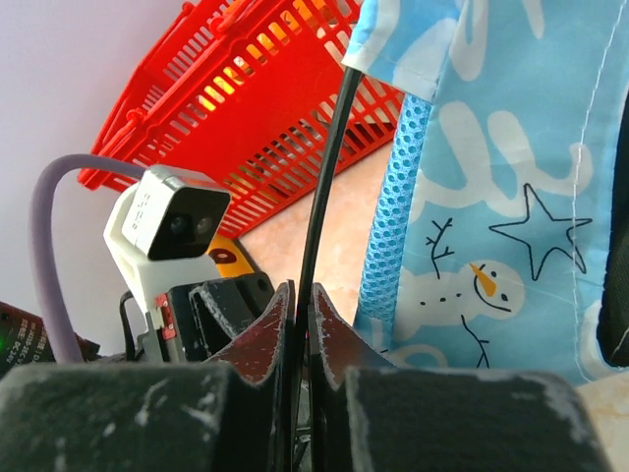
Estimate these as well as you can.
**How much is the distance from the surface at x=116, y=111 to the surface at x=303, y=82? [inches] No need to be exact. Digits only.**
14

**Is it the surface at x=111, y=304 or the surface at x=373, y=95 that's farther from the camera?**
surface at x=111, y=304

**What's the spatial distance between the surface at x=6, y=144 and the surface at x=373, y=95? [inches] No need to be exact. Digits only.**
22

**How do the surface at x=0, y=227 and the surface at x=303, y=82 compare, which is closer to the camera?**
surface at x=303, y=82

**Quick one: depth of the surface at x=116, y=111? [inches] No need to be exact. Digits only.**
24

**depth of the surface at x=6, y=144
[inches] No need to be exact. Digits only.**
23

**What distance is the surface at x=178, y=61 from the camera at? [inches] No need to be exact. Digits only.**
26

